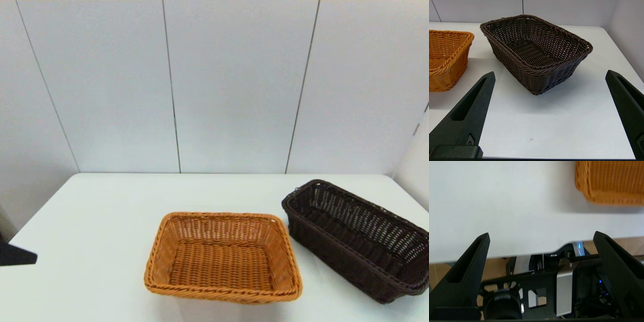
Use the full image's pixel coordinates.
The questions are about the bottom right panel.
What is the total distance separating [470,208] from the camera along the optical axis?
1.050 feet

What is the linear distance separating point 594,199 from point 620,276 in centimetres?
28.4

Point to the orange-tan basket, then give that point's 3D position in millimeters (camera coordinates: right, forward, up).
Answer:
(622, 183), at (240, 407, 162)

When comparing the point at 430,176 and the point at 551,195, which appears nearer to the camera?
the point at 430,176

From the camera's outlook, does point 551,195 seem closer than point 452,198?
No

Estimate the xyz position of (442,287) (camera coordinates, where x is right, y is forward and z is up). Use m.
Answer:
(-0.047, 0.070, -0.023)

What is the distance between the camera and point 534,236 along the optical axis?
372mm

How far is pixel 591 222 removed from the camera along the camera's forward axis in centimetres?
41.0

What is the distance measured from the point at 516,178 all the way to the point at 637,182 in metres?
0.346

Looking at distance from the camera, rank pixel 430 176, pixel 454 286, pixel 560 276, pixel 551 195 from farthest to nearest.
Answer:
1. pixel 560 276
2. pixel 551 195
3. pixel 430 176
4. pixel 454 286

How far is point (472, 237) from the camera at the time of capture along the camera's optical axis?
1.087 feet

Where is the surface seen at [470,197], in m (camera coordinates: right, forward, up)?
(-0.146, 0.317, 0.097)

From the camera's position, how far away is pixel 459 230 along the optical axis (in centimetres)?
32.1

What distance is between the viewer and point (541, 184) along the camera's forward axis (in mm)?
355

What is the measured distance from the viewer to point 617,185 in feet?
1.327

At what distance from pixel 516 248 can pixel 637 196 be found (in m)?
0.344

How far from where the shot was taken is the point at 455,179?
30.2cm

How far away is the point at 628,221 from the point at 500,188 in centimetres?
38.8
